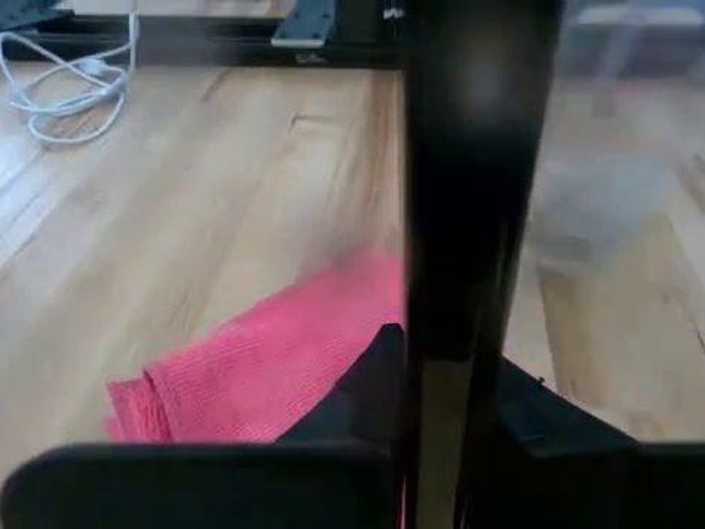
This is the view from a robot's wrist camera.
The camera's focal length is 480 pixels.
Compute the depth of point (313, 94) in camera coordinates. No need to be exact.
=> 41cm
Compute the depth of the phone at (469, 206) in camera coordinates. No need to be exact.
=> 6cm
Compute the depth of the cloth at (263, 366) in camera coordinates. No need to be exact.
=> 21cm
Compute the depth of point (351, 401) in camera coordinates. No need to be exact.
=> 7cm
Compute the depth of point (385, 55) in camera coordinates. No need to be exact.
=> 43cm
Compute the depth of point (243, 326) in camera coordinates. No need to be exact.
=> 22cm
